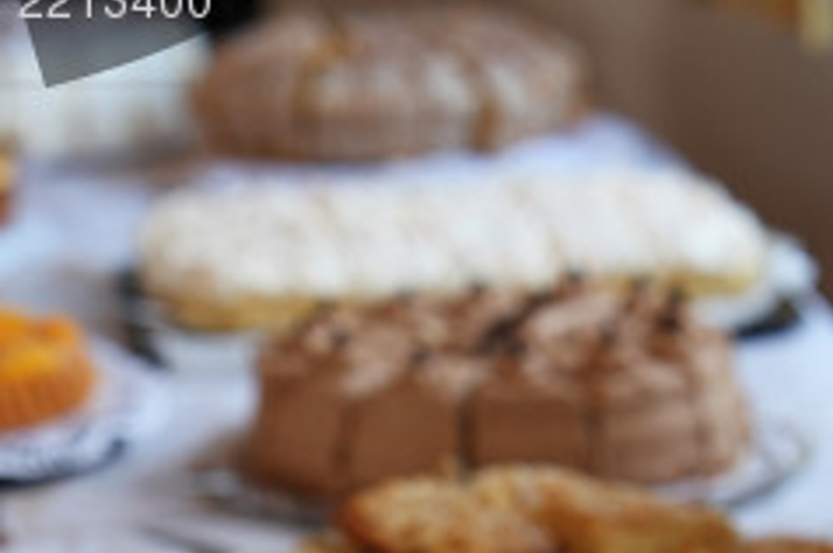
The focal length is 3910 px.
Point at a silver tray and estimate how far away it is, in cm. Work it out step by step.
Location: (712, 491)
Edges: (194, 491), (803, 463)
Apparent size = √((803 − 194)² + (491 − 463)²) = 610 px
Actual size ≈ 31.5 cm
Distance = focal length × actual size ÷ apparent size = 3910 × 31.5 ÷ 610 = 201.9 cm
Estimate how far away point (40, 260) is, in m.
2.584
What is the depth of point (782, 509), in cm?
199.3
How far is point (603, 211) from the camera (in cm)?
238.7
